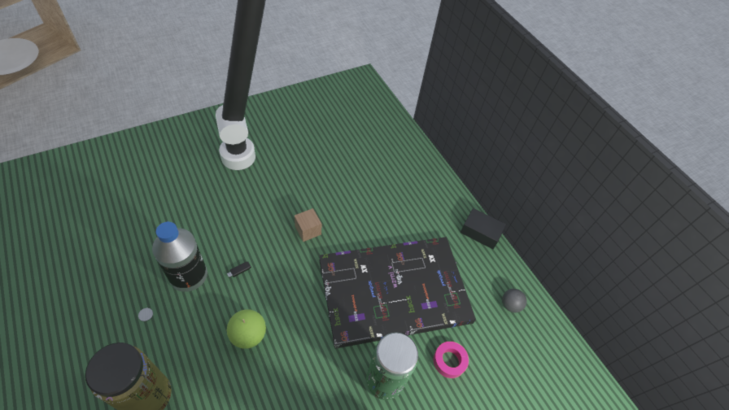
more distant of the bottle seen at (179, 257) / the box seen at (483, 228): the box
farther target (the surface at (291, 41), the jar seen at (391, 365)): the surface at (291, 41)
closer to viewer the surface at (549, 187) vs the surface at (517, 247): the surface at (549, 187)
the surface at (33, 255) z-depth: 0.835 m
